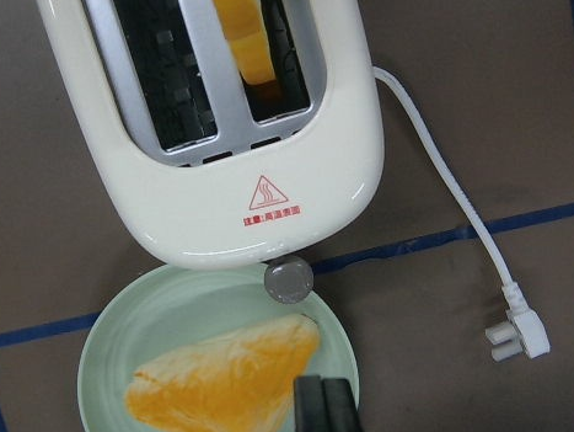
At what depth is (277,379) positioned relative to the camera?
38.2cm

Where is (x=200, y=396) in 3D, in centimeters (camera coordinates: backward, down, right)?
(-37.7, 11.9, -5.7)

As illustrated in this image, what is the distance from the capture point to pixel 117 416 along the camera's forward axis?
1.365 feet

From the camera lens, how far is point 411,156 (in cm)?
40.2

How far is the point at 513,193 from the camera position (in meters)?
0.409

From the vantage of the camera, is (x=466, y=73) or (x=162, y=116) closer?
(x=162, y=116)

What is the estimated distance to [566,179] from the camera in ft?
1.339

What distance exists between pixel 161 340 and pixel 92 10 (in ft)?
0.822

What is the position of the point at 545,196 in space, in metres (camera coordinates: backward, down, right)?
(-0.410, -0.014, 0.184)

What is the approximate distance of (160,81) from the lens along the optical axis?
25.6 cm

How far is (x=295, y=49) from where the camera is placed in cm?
23.7

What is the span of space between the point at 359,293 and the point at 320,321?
1.41 inches

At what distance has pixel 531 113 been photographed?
1.312 feet

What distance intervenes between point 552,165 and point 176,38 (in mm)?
285

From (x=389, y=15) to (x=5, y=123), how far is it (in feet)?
0.889

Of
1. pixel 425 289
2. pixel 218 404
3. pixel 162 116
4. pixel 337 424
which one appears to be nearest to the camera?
pixel 337 424

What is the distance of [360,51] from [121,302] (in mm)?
245

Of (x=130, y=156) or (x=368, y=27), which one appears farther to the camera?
(x=368, y=27)

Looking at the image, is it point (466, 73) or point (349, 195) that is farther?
point (466, 73)

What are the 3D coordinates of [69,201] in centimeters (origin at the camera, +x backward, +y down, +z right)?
(-39.6, -1.0, -15.2)

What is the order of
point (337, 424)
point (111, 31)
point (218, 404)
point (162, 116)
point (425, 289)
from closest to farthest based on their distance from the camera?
point (337, 424), point (111, 31), point (162, 116), point (218, 404), point (425, 289)

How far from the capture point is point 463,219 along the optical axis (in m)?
0.411

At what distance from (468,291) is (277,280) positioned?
20.6 cm
